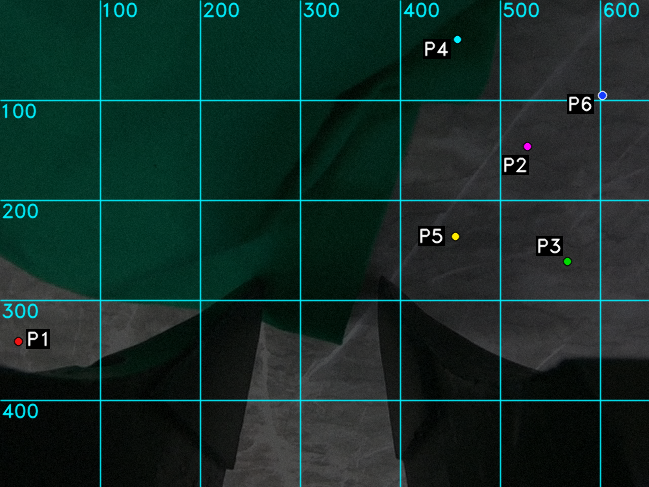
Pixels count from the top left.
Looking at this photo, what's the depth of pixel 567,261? 13.8 centimetres
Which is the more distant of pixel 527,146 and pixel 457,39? pixel 527,146
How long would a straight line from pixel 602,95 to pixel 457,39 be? 5.3 centimetres
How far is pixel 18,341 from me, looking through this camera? 18.0 centimetres
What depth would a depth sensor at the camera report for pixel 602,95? 11.1 centimetres
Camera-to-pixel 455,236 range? 13.7 centimetres
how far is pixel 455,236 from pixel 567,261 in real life 4.1 centimetres
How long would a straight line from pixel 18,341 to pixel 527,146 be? 22.3 centimetres
